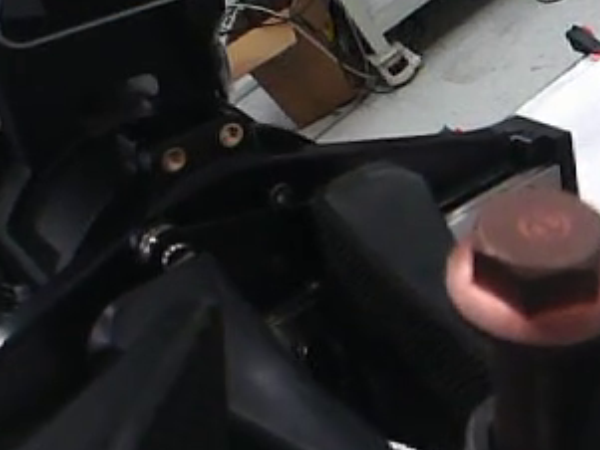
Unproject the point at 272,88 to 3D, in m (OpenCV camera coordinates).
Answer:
(-0.072, -0.343, 2.445)

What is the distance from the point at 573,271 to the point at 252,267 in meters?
0.100

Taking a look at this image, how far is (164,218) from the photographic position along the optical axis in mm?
178

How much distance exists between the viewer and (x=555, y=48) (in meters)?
2.110

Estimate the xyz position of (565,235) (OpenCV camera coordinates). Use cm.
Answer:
(2.5, 0.1, 9.0)

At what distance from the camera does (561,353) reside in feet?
0.298

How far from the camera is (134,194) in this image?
0.604ft

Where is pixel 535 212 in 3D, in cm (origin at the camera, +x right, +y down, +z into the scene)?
(2.3, -0.1, 9.3)

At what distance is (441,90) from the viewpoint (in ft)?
7.524

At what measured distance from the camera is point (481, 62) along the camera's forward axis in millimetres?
2269

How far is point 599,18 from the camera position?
2088mm

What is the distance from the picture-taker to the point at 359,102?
2.510 metres

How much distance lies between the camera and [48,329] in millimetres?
164
